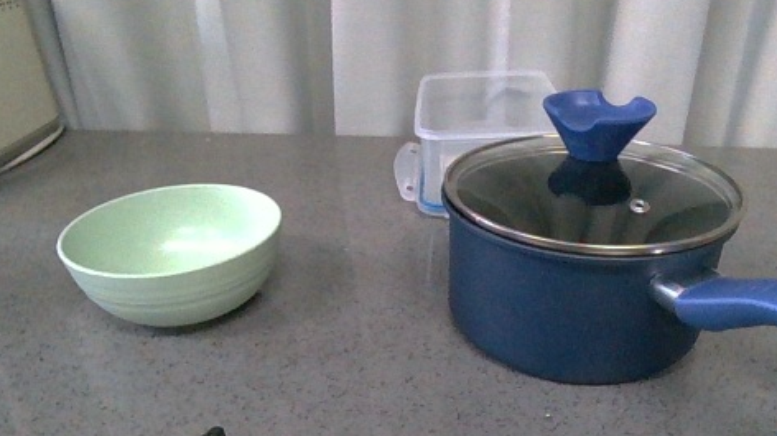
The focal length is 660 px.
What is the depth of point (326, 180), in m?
0.64
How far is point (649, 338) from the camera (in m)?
0.35
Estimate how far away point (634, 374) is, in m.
0.36
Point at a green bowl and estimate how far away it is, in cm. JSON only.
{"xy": [167, 257], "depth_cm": 47.2}
